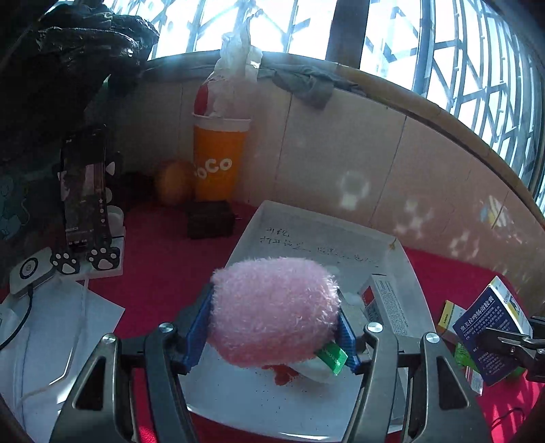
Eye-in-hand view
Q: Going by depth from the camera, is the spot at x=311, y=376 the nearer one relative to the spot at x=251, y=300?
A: no
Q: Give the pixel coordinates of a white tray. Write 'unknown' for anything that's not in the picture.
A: x=306, y=225
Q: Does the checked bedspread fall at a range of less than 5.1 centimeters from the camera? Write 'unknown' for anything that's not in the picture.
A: unknown
